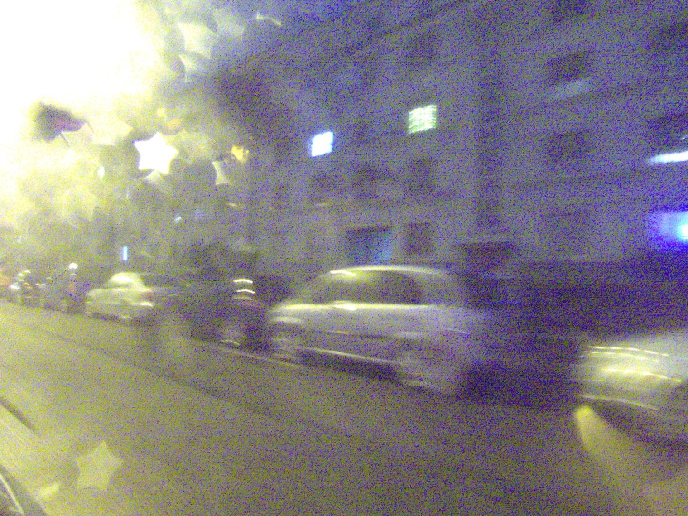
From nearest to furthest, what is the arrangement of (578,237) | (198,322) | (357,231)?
(198,322) → (578,237) → (357,231)

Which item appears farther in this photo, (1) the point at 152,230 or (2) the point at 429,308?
(1) the point at 152,230

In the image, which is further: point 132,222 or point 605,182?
point 132,222

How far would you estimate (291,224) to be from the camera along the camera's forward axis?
28128 millimetres

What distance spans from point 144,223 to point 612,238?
40.4 meters

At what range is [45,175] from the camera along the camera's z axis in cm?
6713

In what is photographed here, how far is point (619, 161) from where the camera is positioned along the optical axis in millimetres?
15764

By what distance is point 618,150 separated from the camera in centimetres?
1578

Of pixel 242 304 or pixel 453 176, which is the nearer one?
pixel 242 304

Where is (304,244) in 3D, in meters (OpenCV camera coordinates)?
(-2.37, -0.81, 27.29)

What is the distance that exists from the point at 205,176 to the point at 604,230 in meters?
28.5

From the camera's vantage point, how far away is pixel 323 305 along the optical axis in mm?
6791

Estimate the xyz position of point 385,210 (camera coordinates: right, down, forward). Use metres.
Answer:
(2.12, -2.37, 23.01)

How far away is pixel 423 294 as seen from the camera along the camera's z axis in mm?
5629

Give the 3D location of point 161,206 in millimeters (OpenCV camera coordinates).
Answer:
(-15994, -4364, 40432)

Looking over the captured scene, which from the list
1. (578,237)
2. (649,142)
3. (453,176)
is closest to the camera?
(649,142)

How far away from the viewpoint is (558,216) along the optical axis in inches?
681

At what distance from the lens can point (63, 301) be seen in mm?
15924

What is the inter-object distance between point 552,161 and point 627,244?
13.8ft

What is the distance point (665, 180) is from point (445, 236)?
8602 mm

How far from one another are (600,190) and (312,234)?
1571 centimetres

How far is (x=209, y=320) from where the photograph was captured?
9.09 metres

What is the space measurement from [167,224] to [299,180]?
17192 millimetres
